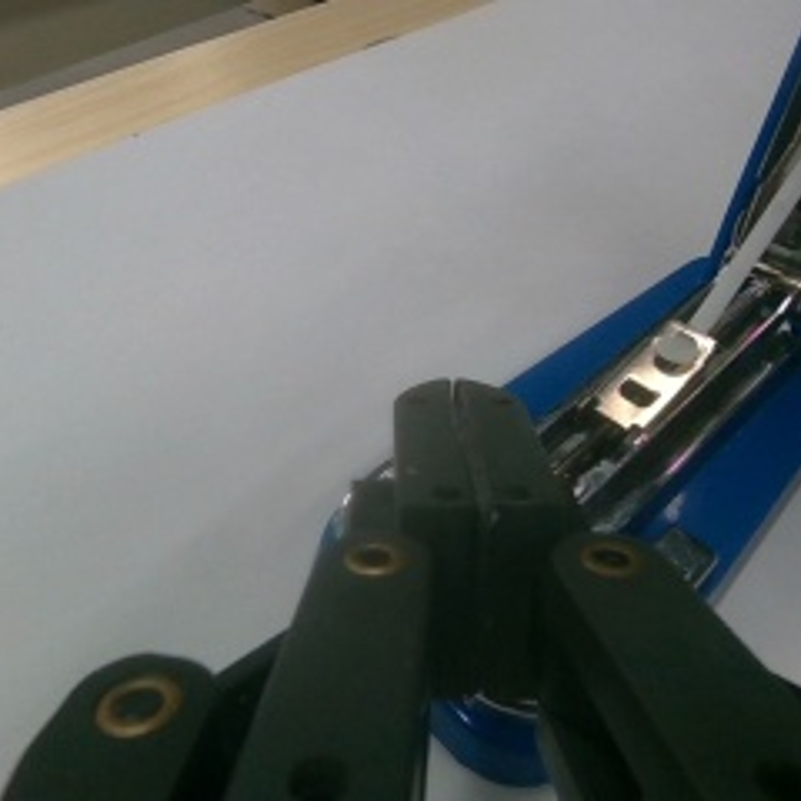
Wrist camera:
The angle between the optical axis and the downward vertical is 42°.
